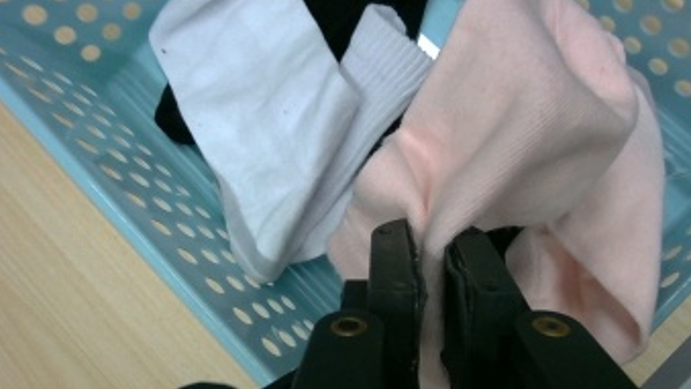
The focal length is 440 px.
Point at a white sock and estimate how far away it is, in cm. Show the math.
Position in the image: (261, 108)
Edges: (199, 144), (424, 54)
Apparent size = sqrt((424 - 199)**2 + (144 - 54)**2) = 242 px
Real size ~ 11.4 cm
Distance = focal length * real size / apparent size = 440 * 11.4 / 242 = 20.7 cm
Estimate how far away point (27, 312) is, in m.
0.24
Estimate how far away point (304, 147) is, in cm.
19.0
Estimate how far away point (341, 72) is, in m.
0.19
